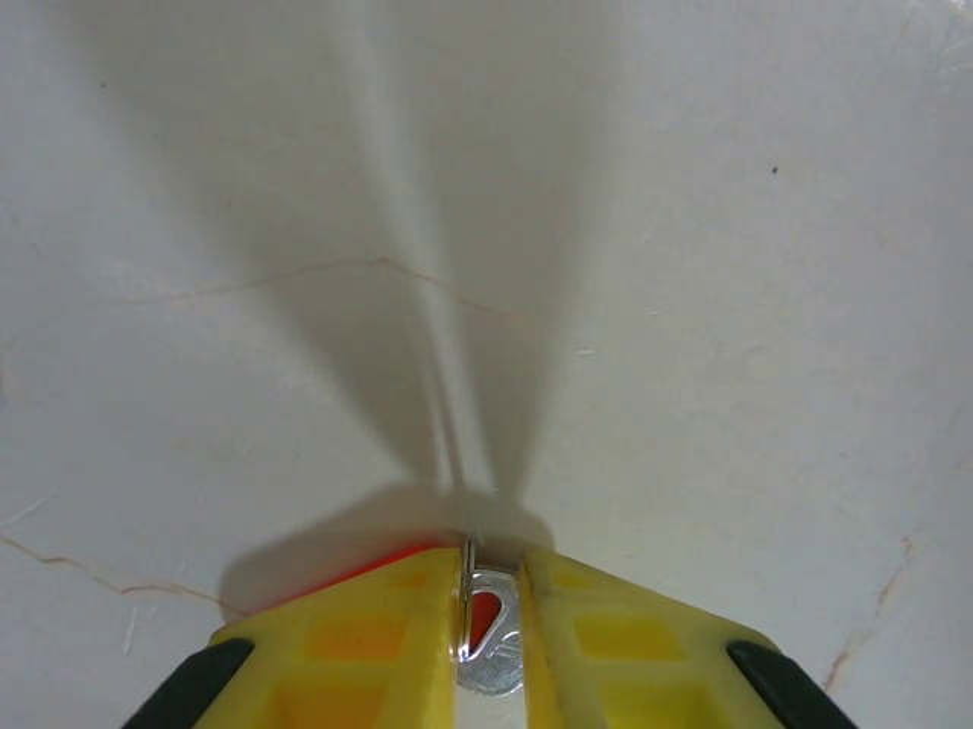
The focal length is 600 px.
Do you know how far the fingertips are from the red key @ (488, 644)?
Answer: 1.6 cm
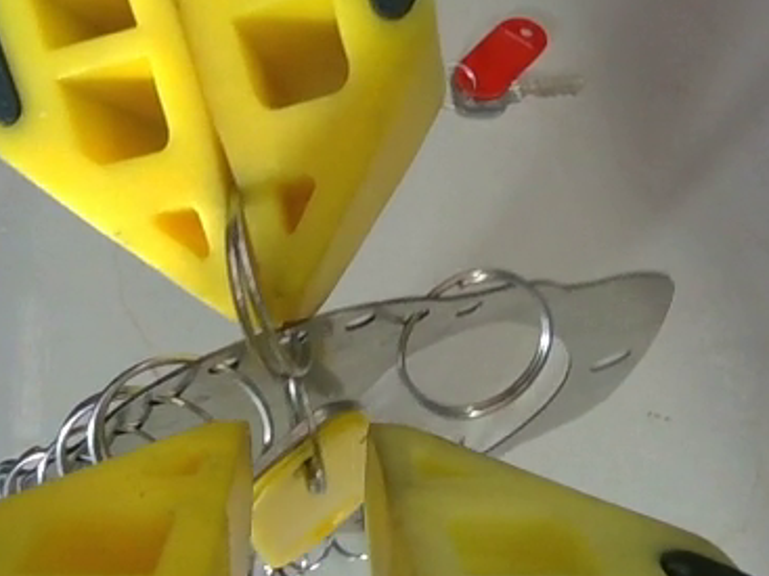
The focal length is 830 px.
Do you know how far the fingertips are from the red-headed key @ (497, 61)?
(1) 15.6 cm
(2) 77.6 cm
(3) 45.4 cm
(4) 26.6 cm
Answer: 4
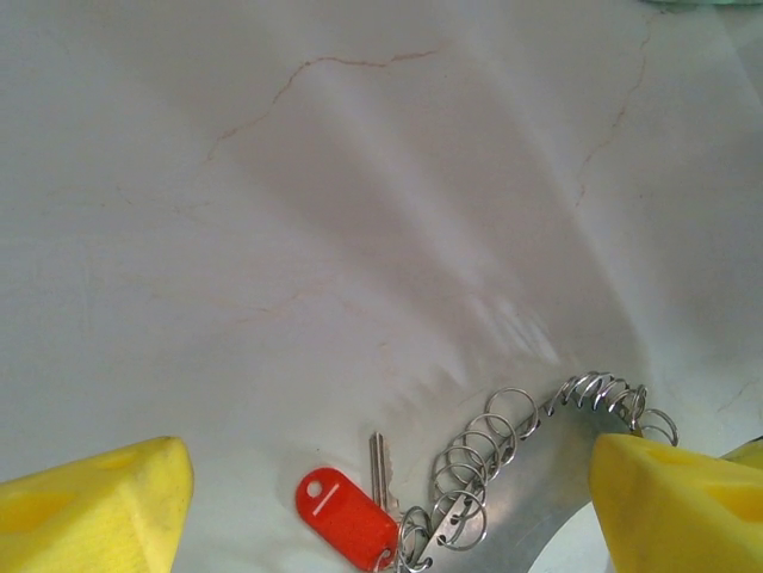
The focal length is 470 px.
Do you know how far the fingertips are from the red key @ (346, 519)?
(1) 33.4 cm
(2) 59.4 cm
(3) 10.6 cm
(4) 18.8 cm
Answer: 3
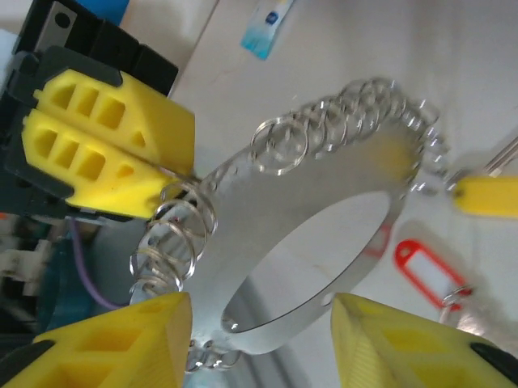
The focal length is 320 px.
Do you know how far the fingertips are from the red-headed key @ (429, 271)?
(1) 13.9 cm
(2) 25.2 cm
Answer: 1
